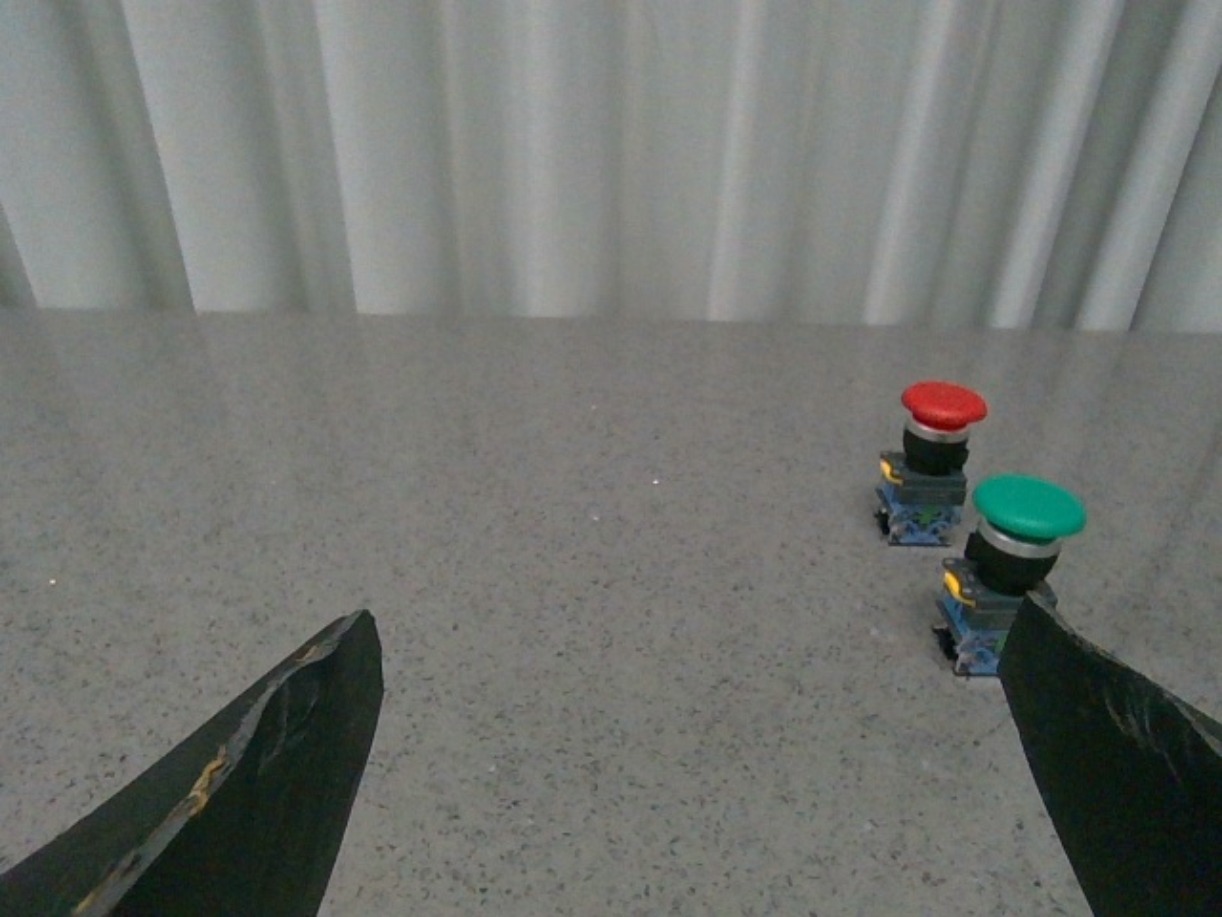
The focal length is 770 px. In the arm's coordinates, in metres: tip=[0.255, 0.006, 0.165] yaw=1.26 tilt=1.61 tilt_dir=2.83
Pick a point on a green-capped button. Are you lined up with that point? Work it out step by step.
Green-capped button: pixel (1028, 507)
Spot straight below the gripper: below the image
Error right in the image ≈ 0.142 m
Error up in the image ≈ 0.151 m
Image right, in the arm's axes = (cos(yaw), sin(yaw)) = (cos(1.26), sin(1.26)) = (0.306, 0.952)
Image up, in the arm's axes = (-sin(yaw), cos(yaw)) = (-0.952, 0.306)
Move = error right · image right + error up · image up = 0.142 · (0.306, 0.952) + 0.151 · (-0.952, 0.306) = (-0.100, 0.181) m
Target = tip + move = (0.255, 0.006) + (-0.100, 0.181) = (0.155, 0.187) m
Length of the move = √((-0.100)² + 0.181²) = 0.207 m
Lined up (within 0.02 m)? 0.207 ≥ 0.02, so no
